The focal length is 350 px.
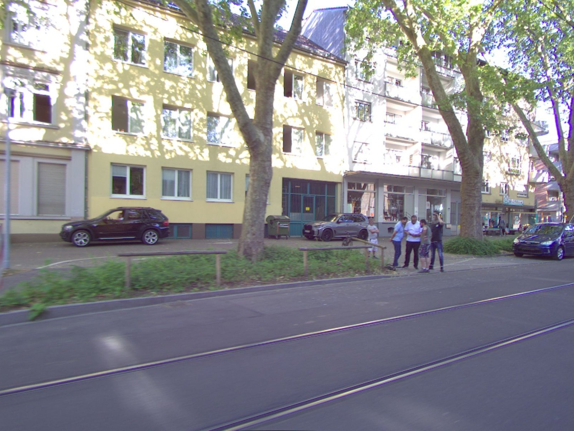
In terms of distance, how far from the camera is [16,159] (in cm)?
1642

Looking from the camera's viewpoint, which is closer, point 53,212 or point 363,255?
point 363,255

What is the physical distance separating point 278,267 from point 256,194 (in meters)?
2.24

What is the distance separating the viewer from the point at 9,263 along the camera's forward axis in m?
10.0

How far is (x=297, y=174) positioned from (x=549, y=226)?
14415mm

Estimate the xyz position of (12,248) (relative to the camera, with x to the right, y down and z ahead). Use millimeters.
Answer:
(-10758, 1240, 13529)

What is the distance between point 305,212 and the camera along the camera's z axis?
25.3 metres

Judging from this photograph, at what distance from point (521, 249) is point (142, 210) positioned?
18.3m

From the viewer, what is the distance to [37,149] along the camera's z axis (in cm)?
1674

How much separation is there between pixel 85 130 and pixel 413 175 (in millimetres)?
22893

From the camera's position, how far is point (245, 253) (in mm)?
10819

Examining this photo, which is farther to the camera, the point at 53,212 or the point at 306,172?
the point at 306,172

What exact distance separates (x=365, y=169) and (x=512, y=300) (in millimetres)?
19382

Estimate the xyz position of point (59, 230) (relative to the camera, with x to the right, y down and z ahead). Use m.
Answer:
(-9.99, 0.64, 15.20)

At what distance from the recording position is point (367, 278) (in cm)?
961

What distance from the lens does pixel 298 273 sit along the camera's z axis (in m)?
9.51

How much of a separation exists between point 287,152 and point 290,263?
14493 millimetres

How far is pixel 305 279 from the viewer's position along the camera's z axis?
8914 millimetres

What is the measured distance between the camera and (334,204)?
26588mm

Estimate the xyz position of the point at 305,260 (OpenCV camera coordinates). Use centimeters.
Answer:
(59, 139, 1125)

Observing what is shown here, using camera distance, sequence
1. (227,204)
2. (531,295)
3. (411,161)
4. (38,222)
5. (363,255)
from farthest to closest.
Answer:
1. (411,161)
2. (227,204)
3. (38,222)
4. (363,255)
5. (531,295)

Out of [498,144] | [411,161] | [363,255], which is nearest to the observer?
[363,255]
